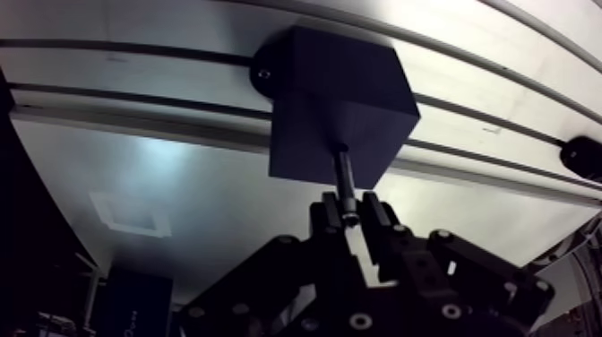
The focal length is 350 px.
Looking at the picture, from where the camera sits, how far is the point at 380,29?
0.213m

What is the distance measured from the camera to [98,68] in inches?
9.19

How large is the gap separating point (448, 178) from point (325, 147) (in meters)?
0.187

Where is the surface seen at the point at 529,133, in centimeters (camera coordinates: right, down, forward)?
(24.4, -3.9, 28.4)

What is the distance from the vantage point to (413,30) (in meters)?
0.208

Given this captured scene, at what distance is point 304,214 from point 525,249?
0.407 meters

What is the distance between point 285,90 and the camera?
18.2cm

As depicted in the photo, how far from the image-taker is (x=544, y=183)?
1.138 ft

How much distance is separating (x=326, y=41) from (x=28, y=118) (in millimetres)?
278

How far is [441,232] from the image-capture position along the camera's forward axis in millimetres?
132

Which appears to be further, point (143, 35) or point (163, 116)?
point (163, 116)

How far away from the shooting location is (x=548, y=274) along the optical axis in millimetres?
1857

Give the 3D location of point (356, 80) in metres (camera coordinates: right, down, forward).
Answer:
(0.039, -0.052, 0.188)

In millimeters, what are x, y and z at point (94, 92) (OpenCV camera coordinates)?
(-168, -69, 259)

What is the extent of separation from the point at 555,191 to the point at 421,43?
1.058ft

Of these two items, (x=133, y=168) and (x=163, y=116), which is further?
(x=133, y=168)

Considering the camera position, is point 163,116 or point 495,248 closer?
point 163,116

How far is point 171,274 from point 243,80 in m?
0.418

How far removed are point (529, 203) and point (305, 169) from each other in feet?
1.085

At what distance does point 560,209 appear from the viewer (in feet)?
1.223

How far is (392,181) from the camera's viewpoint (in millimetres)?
328

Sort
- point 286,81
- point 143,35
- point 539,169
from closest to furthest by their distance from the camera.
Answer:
1. point 286,81
2. point 143,35
3. point 539,169

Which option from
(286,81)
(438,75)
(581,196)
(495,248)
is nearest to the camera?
(286,81)
